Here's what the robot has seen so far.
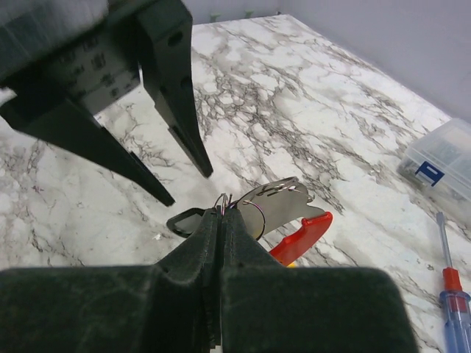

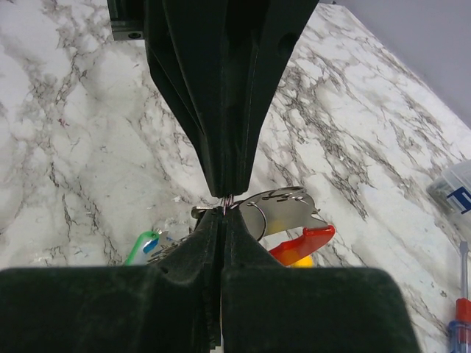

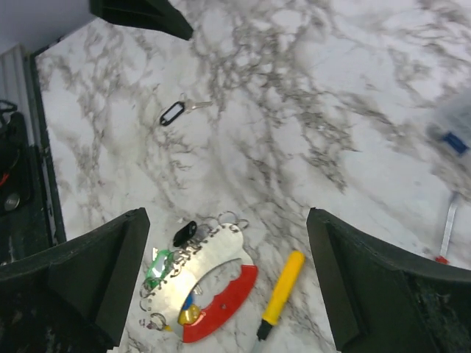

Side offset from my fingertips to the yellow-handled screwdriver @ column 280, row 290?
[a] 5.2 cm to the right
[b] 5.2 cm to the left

[a] 5.2 cm to the right

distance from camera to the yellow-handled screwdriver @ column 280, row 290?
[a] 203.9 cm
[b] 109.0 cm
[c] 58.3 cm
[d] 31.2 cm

[d] 31.2 cm

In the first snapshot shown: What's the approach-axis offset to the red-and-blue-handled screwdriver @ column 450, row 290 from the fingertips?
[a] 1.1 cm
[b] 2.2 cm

[a] 1.1 cm

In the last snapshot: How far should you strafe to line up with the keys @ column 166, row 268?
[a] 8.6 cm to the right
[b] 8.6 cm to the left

[b] 8.6 cm to the left

